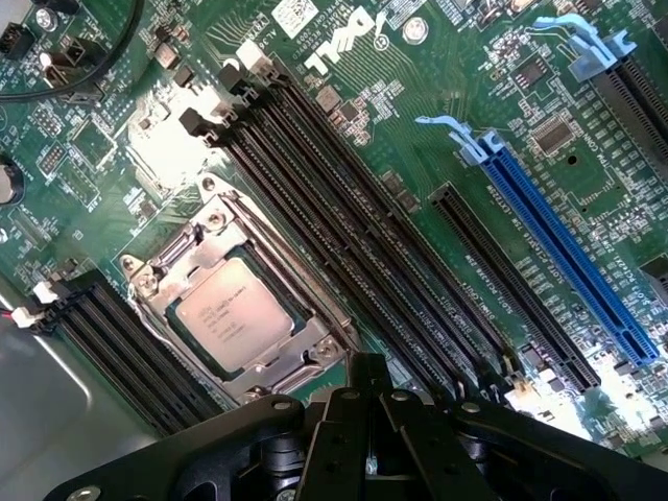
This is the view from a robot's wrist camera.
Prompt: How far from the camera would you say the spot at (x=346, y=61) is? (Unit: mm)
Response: About 142 mm from the camera.

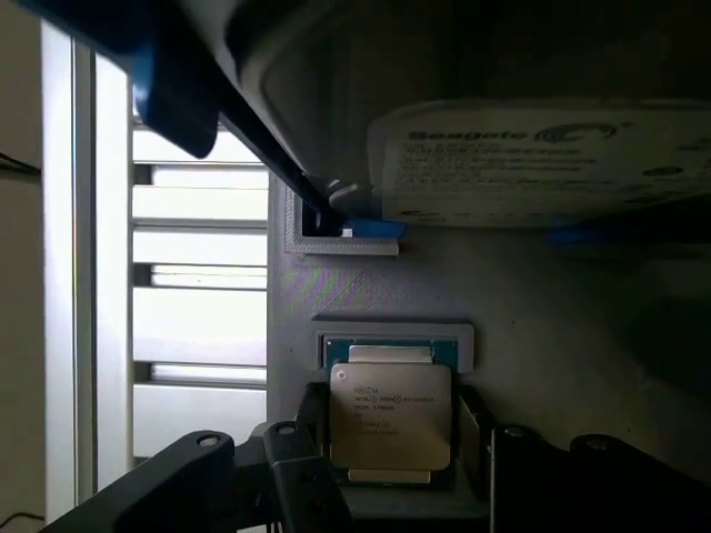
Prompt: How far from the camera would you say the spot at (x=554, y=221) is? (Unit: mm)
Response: About 130 mm from the camera.

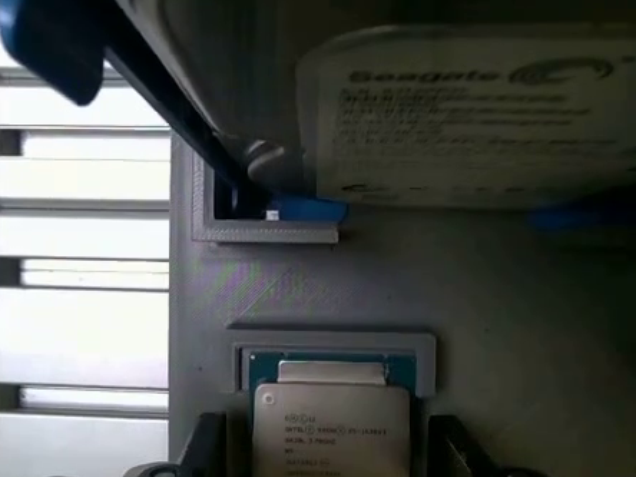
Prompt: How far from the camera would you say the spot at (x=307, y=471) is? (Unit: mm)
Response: About 145 mm from the camera.

